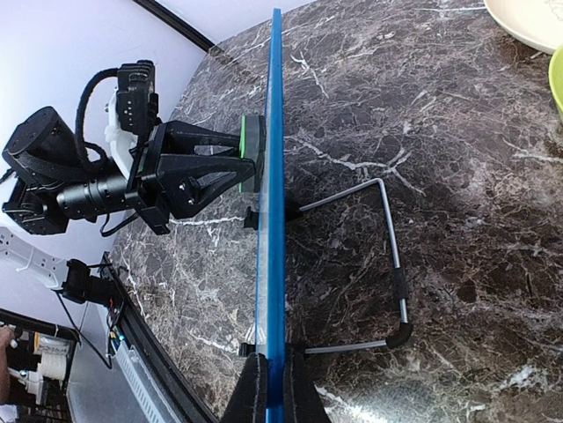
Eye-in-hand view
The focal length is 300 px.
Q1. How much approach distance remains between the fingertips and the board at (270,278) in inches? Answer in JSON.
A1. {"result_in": 0.7}

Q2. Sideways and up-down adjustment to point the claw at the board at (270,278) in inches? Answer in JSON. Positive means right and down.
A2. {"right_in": -0.1, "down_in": -1.0}

